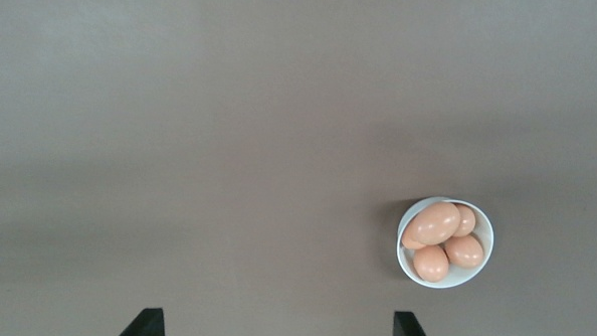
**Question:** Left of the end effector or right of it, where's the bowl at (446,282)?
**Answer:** right

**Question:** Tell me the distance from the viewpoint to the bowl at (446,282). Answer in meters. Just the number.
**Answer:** 0.501

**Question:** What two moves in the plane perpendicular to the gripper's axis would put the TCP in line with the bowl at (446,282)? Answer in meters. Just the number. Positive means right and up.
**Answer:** (0.193, -0.114)

